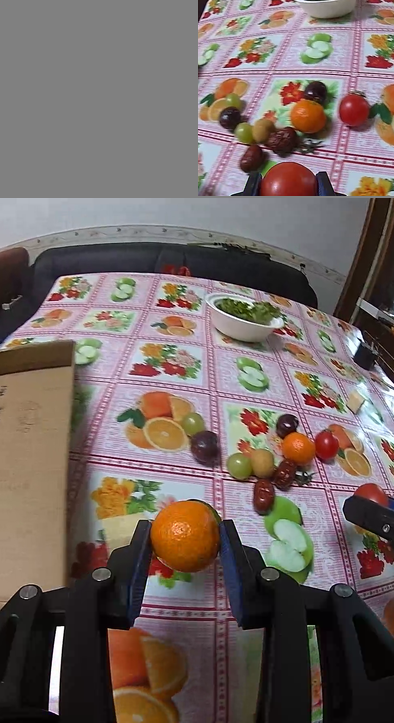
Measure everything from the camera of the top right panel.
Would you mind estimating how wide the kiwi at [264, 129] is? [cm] 2.2 centimetres.
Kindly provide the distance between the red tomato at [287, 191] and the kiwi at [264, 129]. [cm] 11.3 centimetres.
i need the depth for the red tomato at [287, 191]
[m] 0.099 metres.
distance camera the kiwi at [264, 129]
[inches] 8.1 inches.
